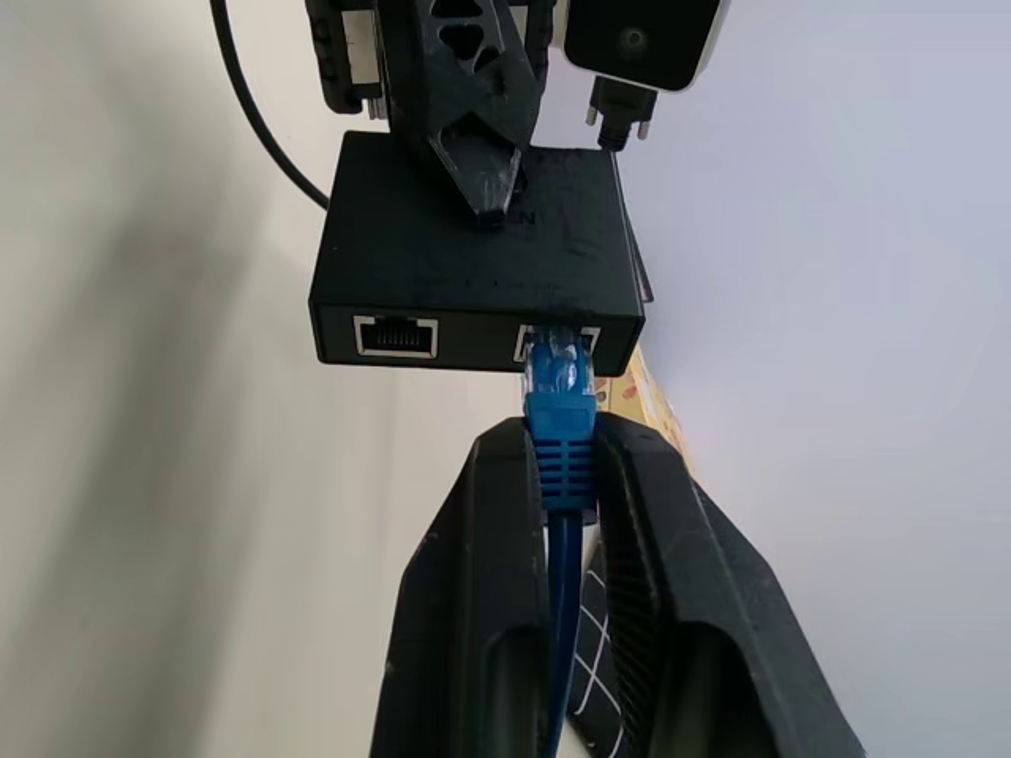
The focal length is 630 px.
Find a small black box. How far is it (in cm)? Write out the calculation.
Location: (416, 288)
Edge pixels: (322, 246), (633, 261)
Apparent size = sqrt((633 - 322)^2 + (261 - 246)^2) = 311 px
True size: about 5.8 cm
Distance = focal length * true size / apparent size = 630 * 5.8 / 311 = 11.7 cm
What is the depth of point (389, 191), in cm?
12.3
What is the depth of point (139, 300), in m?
0.217
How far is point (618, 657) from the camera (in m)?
0.072
